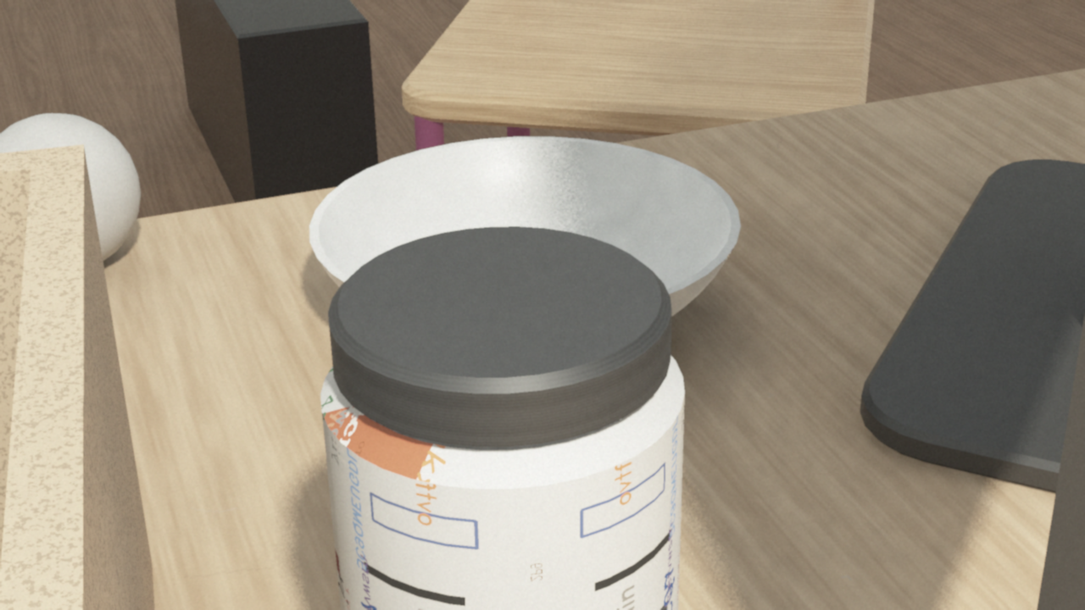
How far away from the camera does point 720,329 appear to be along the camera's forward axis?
21.08 inches

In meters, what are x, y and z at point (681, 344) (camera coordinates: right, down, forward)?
(0.045, 0.013, 0.527)

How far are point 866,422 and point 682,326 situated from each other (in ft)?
0.273

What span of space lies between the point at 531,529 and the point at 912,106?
47.0cm

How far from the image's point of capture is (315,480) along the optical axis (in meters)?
0.461

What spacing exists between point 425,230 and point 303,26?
5.254ft

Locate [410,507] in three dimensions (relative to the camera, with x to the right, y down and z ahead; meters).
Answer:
(-0.024, 0.037, 0.291)

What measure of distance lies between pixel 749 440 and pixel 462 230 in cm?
17.2

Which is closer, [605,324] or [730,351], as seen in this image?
[605,324]

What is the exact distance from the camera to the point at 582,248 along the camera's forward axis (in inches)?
12.75

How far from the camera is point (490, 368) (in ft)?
0.927

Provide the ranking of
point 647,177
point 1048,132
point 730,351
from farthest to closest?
1. point 1048,132
2. point 647,177
3. point 730,351

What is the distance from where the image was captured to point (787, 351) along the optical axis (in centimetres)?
52.2

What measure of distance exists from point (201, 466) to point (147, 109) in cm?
239.9

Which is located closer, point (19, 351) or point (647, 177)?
point (19, 351)

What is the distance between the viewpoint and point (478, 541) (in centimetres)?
29.0

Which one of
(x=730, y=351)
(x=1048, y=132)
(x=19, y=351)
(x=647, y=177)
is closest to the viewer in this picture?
(x=19, y=351)

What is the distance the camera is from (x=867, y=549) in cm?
42.8

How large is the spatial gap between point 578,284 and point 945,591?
160mm

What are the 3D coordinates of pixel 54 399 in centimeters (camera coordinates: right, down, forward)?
(-8.2, 1.6, 27.2)

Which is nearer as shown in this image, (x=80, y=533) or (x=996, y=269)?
(x=80, y=533)

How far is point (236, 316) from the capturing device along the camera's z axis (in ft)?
1.801

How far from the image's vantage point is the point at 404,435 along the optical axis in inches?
11.48
